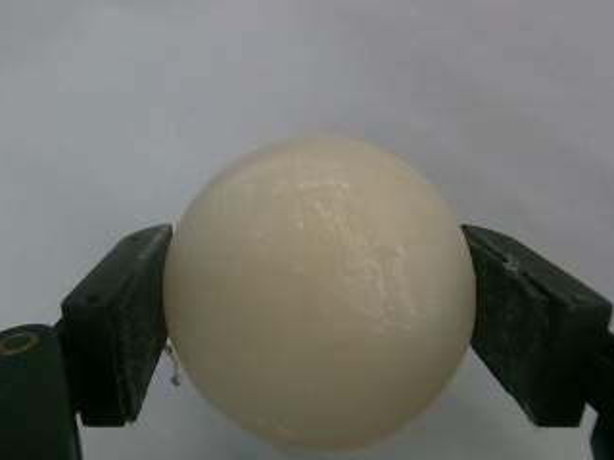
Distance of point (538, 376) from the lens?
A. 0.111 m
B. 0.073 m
B. 0.073 m
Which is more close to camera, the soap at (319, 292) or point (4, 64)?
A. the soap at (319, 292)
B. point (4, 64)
A. the soap at (319, 292)
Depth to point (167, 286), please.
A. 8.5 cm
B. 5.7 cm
A. 8.5 cm
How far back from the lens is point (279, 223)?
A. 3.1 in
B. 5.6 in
A. 3.1 in
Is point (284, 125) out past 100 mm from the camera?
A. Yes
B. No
A. Yes
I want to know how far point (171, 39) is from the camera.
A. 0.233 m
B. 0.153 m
B. 0.153 m
